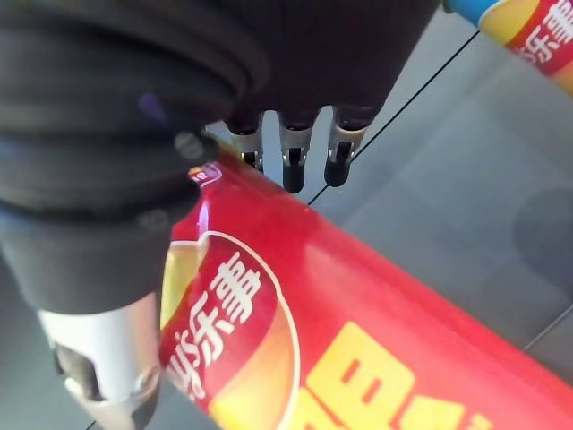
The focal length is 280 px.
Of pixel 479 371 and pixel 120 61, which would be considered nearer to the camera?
pixel 120 61

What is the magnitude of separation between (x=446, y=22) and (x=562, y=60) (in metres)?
0.166

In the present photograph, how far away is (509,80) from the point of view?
9.18 inches

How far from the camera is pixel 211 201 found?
0.293 ft

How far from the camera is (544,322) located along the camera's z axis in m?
0.214

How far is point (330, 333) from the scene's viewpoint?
71 mm

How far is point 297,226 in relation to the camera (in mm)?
85

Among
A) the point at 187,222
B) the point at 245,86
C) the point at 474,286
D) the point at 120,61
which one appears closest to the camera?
the point at 120,61

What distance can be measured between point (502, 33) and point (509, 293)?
0.188 m

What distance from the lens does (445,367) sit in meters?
0.065

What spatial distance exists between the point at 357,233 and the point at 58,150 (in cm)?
23.9

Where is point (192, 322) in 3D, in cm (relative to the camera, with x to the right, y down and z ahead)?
(-2.3, 2.7, 8.1)

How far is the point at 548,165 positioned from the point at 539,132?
0.028m

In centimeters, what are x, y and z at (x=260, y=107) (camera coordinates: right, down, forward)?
(-0.4, -3.8, 8.8)

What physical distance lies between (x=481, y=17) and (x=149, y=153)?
162 mm

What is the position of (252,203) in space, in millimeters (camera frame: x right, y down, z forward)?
(-7, -8, 89)

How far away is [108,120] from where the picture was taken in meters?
0.043

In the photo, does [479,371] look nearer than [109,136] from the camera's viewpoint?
No

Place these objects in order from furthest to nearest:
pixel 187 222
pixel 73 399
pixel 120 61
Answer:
pixel 73 399 > pixel 187 222 > pixel 120 61

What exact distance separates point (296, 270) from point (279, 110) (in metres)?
0.051

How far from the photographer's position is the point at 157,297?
0.064 meters

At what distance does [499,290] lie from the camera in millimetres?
224
